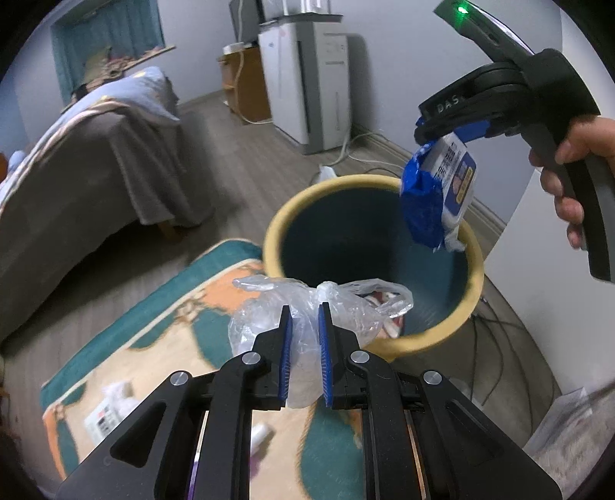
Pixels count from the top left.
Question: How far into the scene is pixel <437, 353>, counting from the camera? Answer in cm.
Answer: Approx. 40.5 cm.

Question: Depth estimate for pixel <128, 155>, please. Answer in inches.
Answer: Approx. 16.2 in.

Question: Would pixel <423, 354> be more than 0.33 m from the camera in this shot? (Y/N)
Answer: Y.

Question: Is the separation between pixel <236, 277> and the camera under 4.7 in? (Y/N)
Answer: N.

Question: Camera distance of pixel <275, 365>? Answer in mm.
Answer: Approx. 75 mm.

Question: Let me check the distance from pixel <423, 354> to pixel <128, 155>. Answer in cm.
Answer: Approx. 79.8 cm.

